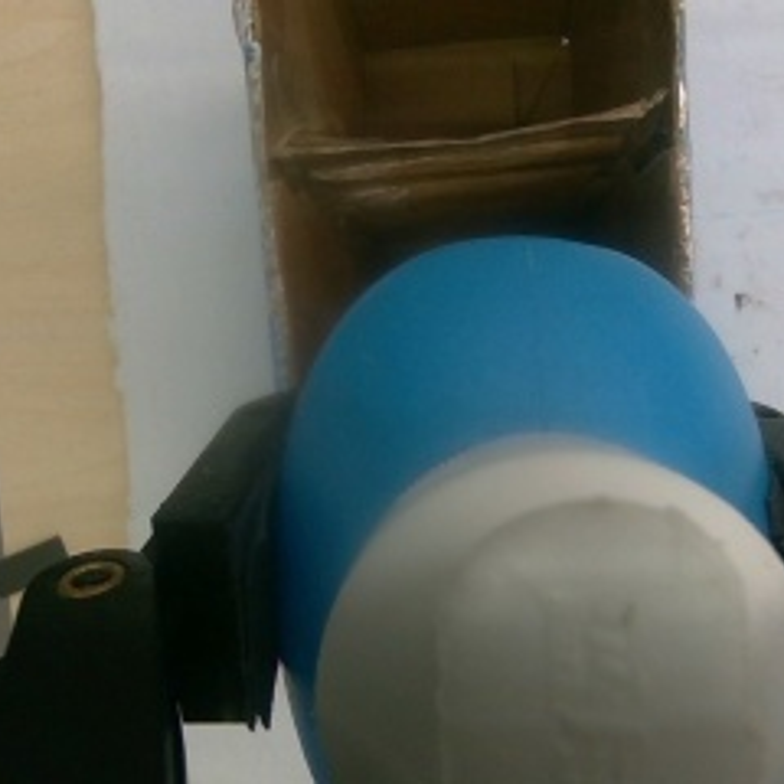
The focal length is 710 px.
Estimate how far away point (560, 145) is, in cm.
19.3
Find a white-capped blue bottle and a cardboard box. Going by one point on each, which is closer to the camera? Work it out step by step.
White-capped blue bottle: at (550, 622), depth ≈ 5.2 cm
Cardboard box: at (468, 119), depth ≈ 33.5 cm
Compare the depths: 5.2 < 33.5
Closer to the camera: white-capped blue bottle
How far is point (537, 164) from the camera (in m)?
0.213
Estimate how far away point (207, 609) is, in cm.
7.4
